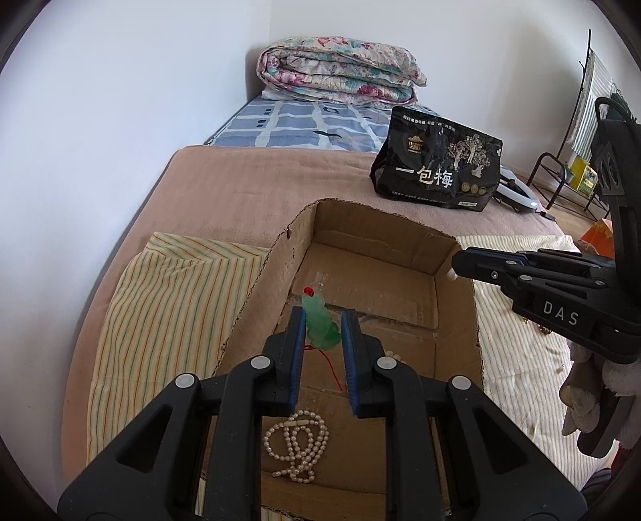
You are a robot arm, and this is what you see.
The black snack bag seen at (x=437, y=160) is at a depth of 35.0 centimetres.
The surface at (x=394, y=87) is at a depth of 91.4 centimetres.
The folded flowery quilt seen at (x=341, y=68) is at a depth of 82.2 centimetres.
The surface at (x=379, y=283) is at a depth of 25.6 centimetres.
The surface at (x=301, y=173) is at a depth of 41.5 centimetres.
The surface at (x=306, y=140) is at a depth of 54.7 centimetres.
